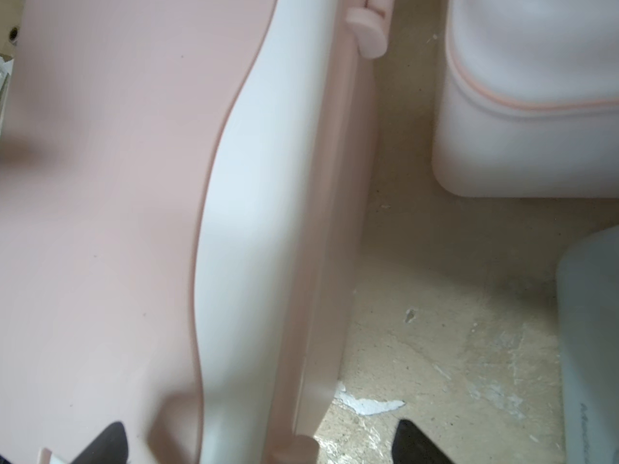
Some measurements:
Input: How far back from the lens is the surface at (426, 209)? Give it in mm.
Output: 234 millimeters
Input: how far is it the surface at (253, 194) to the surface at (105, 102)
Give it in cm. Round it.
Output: 7 centimeters
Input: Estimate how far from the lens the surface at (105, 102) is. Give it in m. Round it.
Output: 0.11 meters
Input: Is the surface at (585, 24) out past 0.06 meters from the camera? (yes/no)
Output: Yes
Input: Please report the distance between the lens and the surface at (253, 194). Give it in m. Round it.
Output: 0.09 meters
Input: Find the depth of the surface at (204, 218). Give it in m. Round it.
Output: 0.09 meters
